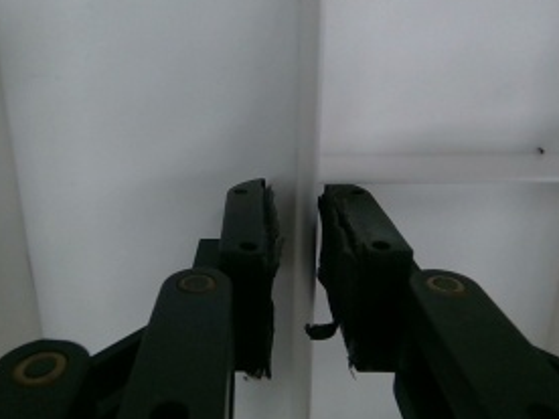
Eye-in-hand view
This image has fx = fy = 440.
- Judging from the image, how far is the spot at pixel (x=278, y=156) from the thin divider at (x=308, y=106), in mm?
- 15 mm
- How much distance lies between the spot at pixel (x=167, y=90) and the spot at pixel (x=414, y=88), point to point, in mm?
- 61 mm
- What is the depth value of the spot at pixel (x=35, y=298), in mm?
- 120 mm
- If I'm looking through this camera, how far away is the spot at pixel (x=167, y=79), in mm?
- 105 mm
- Looking at this photo, what's the depth of the spot at pixel (x=31, y=183), in mm?
- 110 mm
- Judging from the image, how far is the spot at pixel (x=31, y=183) from the spot at pixel (x=167, y=79), in mm?
- 45 mm
